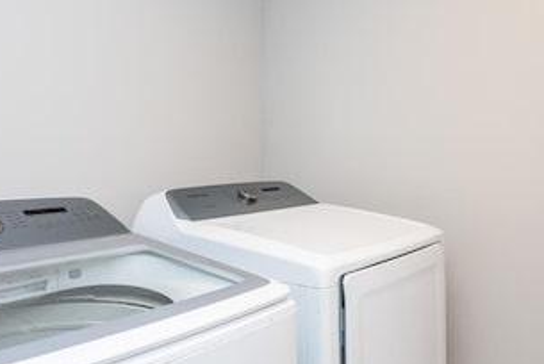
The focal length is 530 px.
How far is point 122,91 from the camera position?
1.83 m

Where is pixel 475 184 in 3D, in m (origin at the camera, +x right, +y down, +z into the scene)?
(0.75, 0.01, 1.88)

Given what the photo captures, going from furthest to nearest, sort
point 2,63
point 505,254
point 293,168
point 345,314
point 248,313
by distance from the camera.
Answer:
point 293,168 → point 505,254 → point 2,63 → point 345,314 → point 248,313

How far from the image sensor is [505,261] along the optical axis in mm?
1834

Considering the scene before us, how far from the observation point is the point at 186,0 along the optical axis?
6.69 feet

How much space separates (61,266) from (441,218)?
4.42ft

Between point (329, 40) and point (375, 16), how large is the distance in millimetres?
228

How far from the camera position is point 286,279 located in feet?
4.16

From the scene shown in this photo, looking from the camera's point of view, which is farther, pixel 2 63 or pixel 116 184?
pixel 116 184

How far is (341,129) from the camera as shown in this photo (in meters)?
2.21

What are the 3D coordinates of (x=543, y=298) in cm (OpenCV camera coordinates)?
(95, 41, 177)

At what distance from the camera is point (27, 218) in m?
1.29

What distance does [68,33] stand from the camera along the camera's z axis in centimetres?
167

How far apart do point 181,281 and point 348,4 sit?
1455 mm

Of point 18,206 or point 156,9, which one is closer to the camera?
point 18,206

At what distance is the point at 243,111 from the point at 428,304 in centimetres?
118

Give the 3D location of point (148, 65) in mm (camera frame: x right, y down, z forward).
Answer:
(-432, -419, 1912)

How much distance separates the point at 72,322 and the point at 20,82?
778 millimetres

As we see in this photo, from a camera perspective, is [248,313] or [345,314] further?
[345,314]

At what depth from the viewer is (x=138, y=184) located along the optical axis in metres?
1.91

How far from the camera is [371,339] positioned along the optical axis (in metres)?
1.34

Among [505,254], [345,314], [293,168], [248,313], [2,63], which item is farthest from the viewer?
[293,168]

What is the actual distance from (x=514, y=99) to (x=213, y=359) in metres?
1.44
